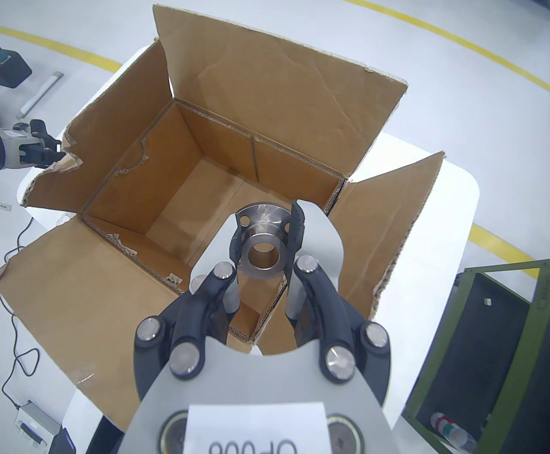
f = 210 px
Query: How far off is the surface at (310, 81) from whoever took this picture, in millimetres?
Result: 204 millimetres
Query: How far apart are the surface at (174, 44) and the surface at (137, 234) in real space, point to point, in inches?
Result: 12.2 inches
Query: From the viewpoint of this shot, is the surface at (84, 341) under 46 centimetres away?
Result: yep
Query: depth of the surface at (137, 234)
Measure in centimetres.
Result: 38.2 centimetres
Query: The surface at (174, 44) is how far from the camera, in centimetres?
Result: 25.1 centimetres
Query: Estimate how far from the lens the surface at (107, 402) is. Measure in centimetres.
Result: 17.3 centimetres
